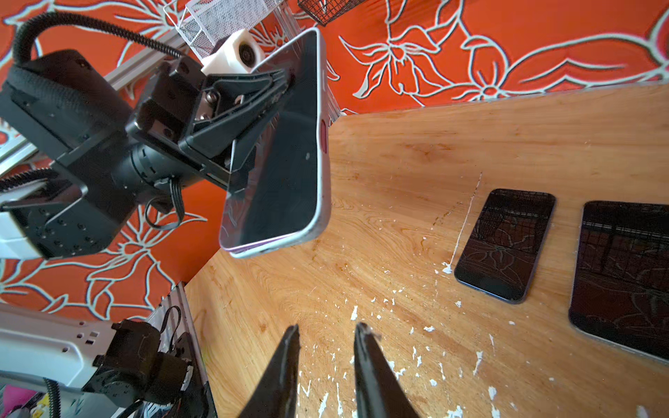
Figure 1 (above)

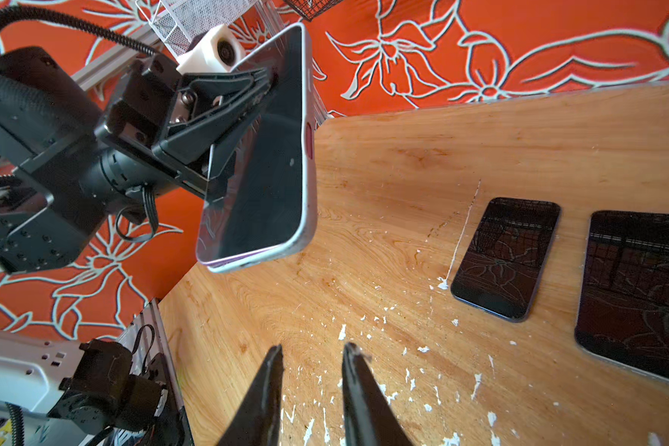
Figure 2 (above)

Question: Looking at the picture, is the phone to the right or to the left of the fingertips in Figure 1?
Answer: right

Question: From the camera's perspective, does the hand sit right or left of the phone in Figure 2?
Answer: left

